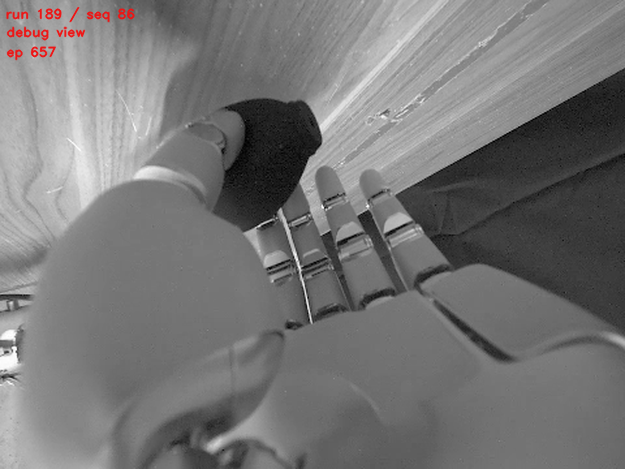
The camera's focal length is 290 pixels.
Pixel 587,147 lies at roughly 40.0 cm from the camera.
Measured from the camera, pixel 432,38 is 20.0 cm away.
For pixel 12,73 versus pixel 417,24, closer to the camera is pixel 12,73.
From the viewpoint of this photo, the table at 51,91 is 13.5 cm away.
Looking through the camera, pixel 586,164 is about 40.4 cm away.
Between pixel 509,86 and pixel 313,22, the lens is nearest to pixel 313,22.
